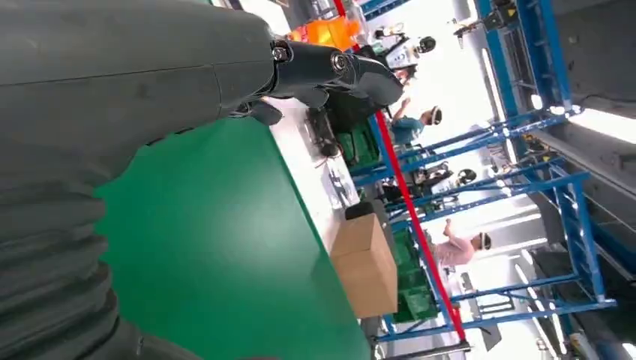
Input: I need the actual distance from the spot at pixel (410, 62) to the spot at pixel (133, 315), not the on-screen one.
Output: About 345.3 cm, straight-line.
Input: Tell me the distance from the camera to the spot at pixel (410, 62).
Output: Around 328.6 cm.
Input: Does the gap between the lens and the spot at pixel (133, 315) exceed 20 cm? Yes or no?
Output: Yes
